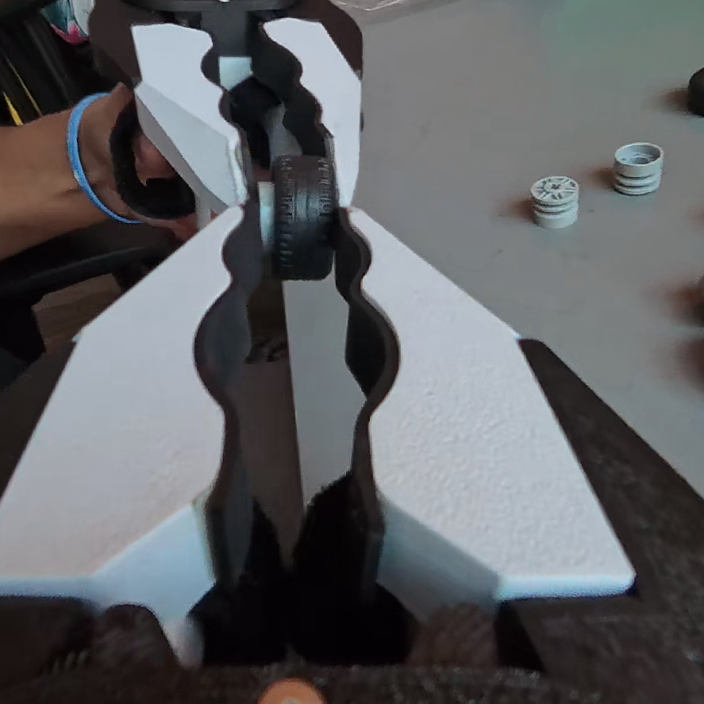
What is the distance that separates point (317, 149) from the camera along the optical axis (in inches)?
6.81

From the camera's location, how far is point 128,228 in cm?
41.9

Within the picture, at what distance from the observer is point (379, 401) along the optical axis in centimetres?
9.3

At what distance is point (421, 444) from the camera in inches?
3.19

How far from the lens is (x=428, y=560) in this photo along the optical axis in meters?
0.071

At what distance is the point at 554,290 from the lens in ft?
0.794

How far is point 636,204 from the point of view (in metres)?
0.265

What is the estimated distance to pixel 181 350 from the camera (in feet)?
0.299

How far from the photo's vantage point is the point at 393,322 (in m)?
0.099
